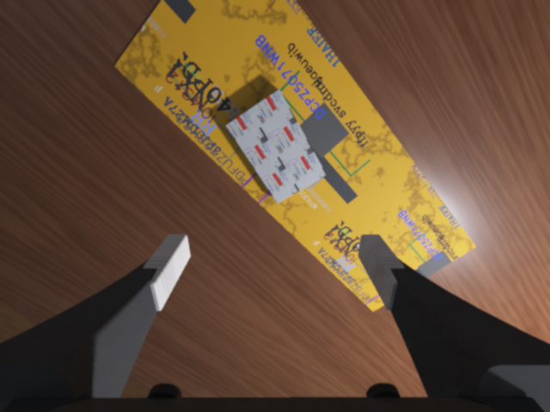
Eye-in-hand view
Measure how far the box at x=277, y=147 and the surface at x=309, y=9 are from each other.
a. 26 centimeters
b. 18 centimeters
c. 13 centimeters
b
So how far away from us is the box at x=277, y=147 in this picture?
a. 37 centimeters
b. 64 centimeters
a
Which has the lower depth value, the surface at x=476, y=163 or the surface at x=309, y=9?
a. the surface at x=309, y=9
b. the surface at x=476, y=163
a
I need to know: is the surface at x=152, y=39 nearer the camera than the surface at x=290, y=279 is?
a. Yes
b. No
a
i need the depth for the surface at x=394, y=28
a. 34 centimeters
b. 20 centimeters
a
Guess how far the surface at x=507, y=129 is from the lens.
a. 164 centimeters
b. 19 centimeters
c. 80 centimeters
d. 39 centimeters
d
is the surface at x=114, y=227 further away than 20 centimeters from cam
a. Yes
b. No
a
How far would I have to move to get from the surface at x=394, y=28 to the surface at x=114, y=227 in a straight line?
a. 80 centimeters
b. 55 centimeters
b
